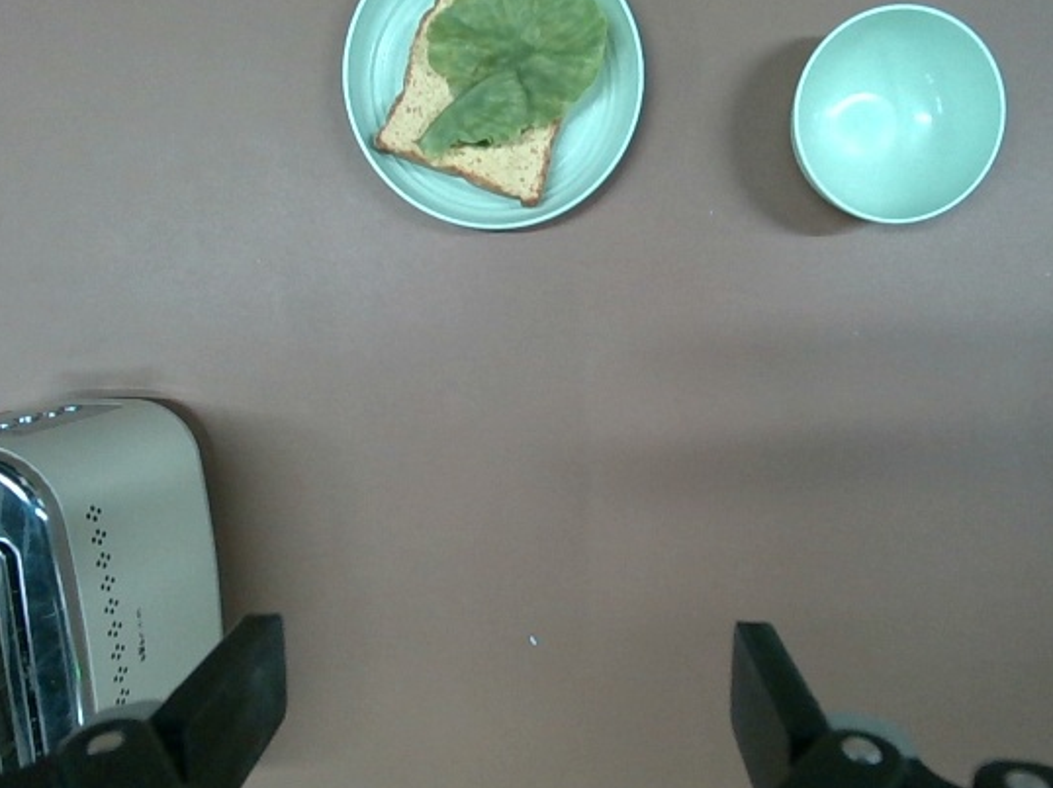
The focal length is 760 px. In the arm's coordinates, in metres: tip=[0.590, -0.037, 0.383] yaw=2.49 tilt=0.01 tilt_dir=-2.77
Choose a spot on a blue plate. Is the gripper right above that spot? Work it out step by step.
Blue plate: at (597, 131)
Going straight down, the gripper lands at: (540, 423)
Gap right in the image ≈ 0.043 m
Gap up in the image ≈ 0.200 m
Image right, in the arm's axes = (cos(yaw), sin(yaw)) = (cos(2.49), sin(2.49)) = (-0.795, 0.606)
Image up, in the arm's axes = (-sin(yaw), cos(yaw)) = (-0.606, -0.795)
Move = gap right × image right + gap up × image up = 0.043 × (-0.795, 0.606) + 0.200 × (-0.606, -0.795) = (-0.155, -0.133) m
New position = tip + move = (0.590, -0.037) + (-0.155, -0.133) = (0.435, -0.170) m
Distance to move = √((-0.155)² + (-0.133)²) = 0.204 m
Lined up (within 0.02 m)? 0.204 ≥ 0.02, so no
